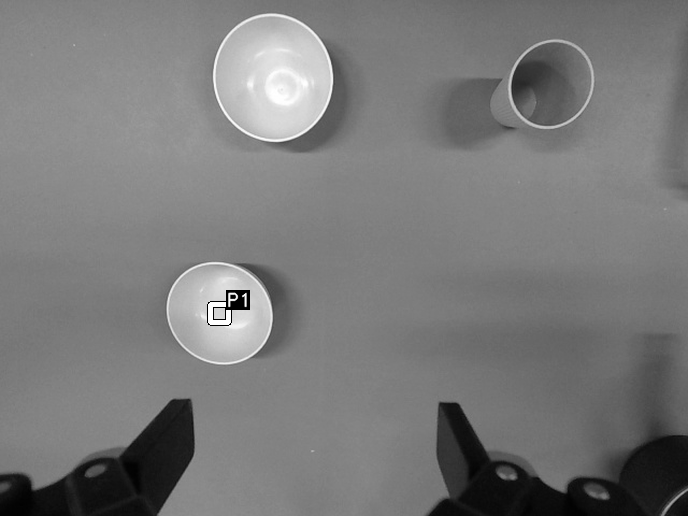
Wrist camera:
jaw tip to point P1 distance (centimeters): 45
